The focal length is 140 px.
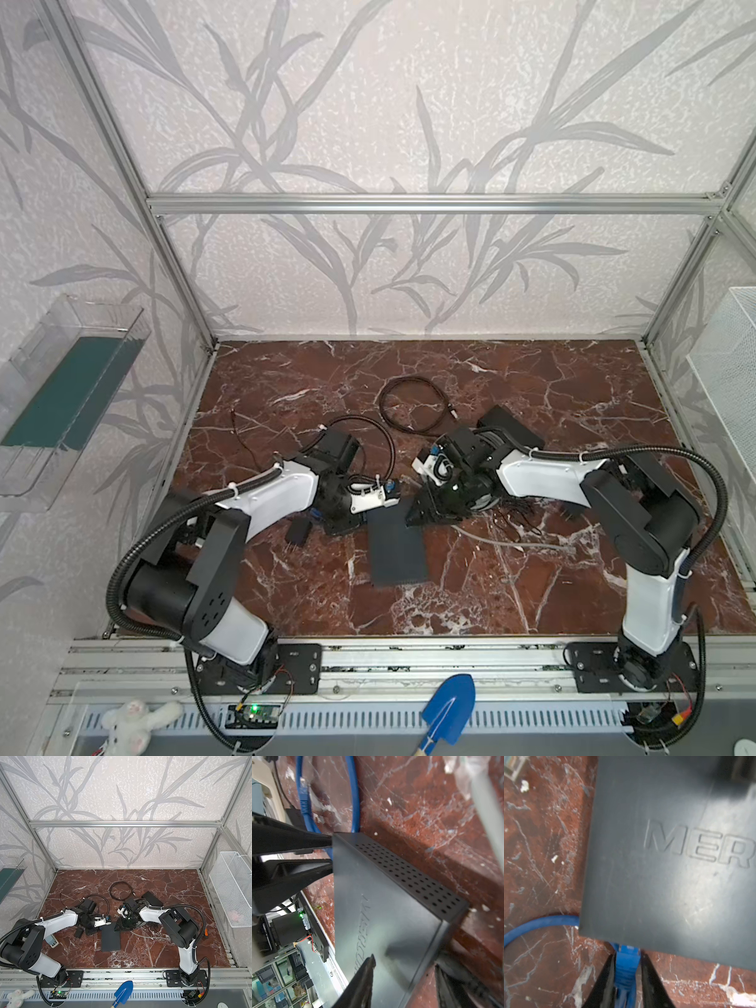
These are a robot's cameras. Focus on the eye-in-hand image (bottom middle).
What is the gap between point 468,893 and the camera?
66 mm

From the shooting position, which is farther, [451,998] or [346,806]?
[346,806]

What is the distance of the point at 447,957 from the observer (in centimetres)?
7.7

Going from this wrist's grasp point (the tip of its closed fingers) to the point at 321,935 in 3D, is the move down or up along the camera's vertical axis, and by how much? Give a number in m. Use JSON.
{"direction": "down", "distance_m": 0.055}

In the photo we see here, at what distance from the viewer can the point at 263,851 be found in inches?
4.41

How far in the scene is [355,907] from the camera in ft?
0.368

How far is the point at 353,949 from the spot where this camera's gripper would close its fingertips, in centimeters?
5.6

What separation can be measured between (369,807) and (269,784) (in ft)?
1.054

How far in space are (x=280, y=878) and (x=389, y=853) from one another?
0.301ft

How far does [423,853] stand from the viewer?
0.271 feet

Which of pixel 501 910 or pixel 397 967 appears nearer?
pixel 501 910

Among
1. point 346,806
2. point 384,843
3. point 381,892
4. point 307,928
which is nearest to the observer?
point 381,892

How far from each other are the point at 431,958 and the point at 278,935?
1.165 ft

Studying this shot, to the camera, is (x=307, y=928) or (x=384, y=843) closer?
(x=384, y=843)

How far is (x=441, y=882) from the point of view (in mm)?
77

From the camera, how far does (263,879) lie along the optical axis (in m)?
0.130

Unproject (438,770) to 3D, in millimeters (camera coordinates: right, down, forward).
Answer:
(30, -51, 65)

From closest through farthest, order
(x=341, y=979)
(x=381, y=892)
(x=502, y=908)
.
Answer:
(x=502, y=908) → (x=381, y=892) → (x=341, y=979)

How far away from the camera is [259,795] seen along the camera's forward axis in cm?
31.8

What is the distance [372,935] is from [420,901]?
5.2cm

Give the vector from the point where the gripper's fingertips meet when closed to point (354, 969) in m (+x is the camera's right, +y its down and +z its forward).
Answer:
(-0.037, 0.030, 0.052)

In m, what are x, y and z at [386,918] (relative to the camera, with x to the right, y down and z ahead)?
(0.006, 0.020, 0.083)

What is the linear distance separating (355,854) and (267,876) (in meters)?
0.086

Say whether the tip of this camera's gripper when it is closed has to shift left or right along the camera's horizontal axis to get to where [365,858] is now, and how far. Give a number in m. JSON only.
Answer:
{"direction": "left", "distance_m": 0.022}

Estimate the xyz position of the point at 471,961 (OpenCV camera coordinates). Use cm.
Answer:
(5.3, 4.2, 7.2)

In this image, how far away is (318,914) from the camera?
0.321 meters

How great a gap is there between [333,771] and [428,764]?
0.351ft
